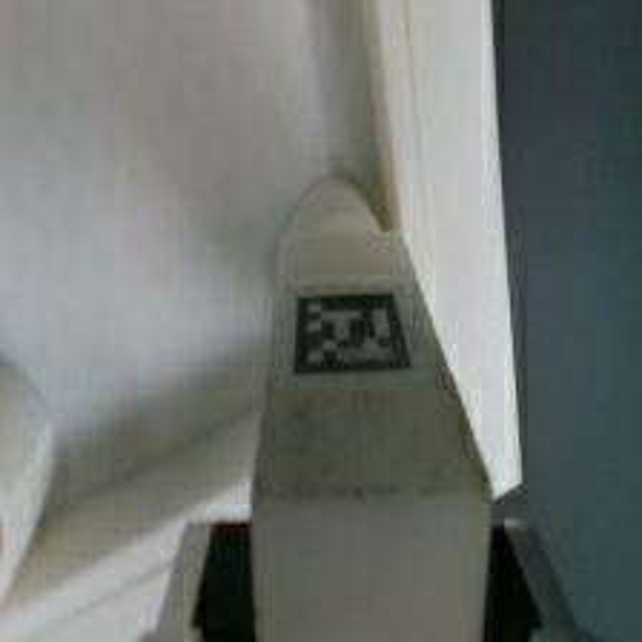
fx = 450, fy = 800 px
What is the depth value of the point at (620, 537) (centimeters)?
Around 18.1 centimeters
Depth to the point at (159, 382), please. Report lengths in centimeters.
Around 15.0 centimeters
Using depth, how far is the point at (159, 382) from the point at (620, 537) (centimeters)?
Around 18.0 centimeters
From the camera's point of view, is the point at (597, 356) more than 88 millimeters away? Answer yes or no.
Yes
